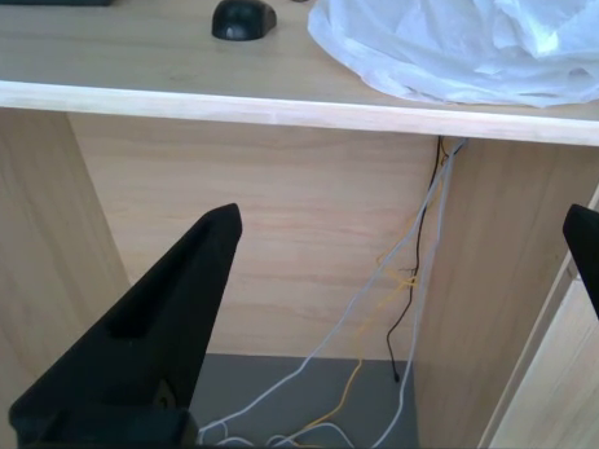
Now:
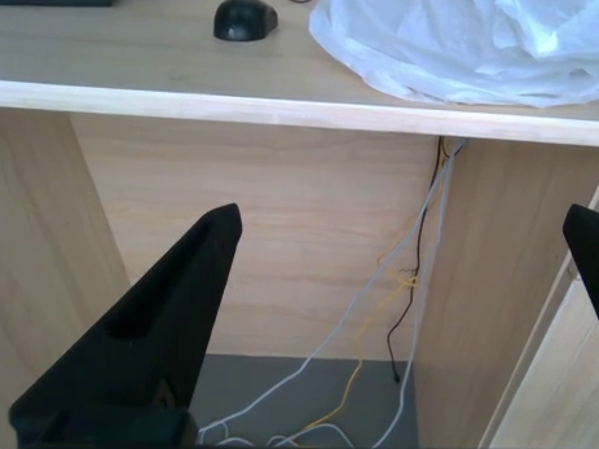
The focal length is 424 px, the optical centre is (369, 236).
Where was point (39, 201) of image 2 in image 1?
[38, 201]
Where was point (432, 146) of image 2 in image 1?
[431, 146]
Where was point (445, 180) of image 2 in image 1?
[445, 179]
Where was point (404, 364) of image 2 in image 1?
[403, 363]
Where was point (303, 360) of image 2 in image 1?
[302, 359]
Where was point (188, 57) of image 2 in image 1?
[186, 57]
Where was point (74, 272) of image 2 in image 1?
[73, 272]
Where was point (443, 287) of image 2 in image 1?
[442, 287]
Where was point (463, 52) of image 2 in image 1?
[463, 52]
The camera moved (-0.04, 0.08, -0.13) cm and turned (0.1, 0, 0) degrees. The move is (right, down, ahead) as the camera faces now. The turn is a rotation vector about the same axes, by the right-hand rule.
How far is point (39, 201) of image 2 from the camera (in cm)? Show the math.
In image 1: (38, 201)
Lens distortion: small
Corrected for the turn = (38, 201) rotated by (-0.1, 0, 0) degrees = (38, 202)
Shift in x = 38 - 39 = -1 px, too small to triangulate
Depth by eye: about 73.6 cm
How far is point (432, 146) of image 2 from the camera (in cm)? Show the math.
In image 1: (431, 146)
Lens distortion: small
Corrected for the turn = (431, 146) rotated by (-0.1, 0, 0) degrees = (431, 147)
Shift in x = 431 - 432 = -1 px, too small to triangulate
Depth by eye: about 81.8 cm
